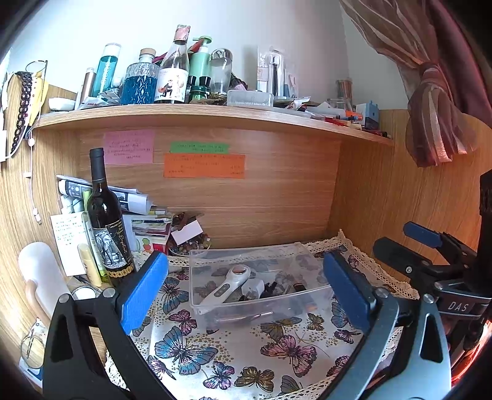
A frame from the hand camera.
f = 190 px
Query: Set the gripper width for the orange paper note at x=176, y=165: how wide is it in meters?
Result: 0.059 m
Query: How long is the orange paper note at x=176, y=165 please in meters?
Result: 0.207 m
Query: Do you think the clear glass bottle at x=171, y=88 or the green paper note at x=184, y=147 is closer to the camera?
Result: the clear glass bottle
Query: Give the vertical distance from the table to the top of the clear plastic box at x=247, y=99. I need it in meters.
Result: 0.355 m
